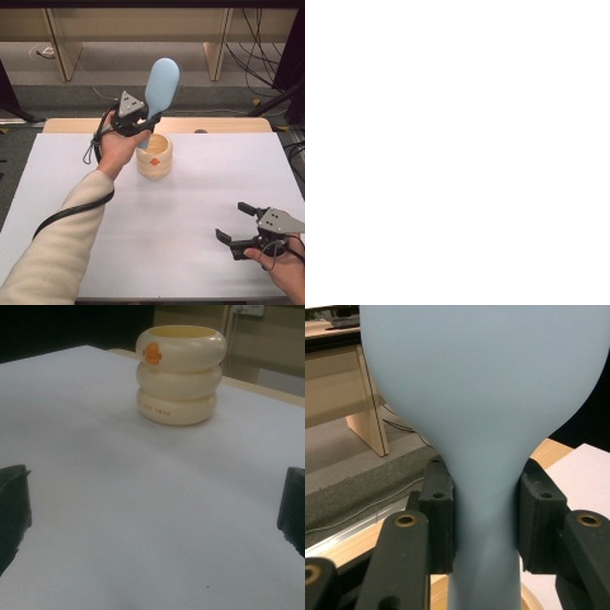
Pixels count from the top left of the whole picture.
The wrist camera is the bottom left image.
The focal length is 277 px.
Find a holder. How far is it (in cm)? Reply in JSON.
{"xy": [181, 366], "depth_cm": 28.9}
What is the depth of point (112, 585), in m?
0.169
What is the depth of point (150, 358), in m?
0.293
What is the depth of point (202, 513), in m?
0.217
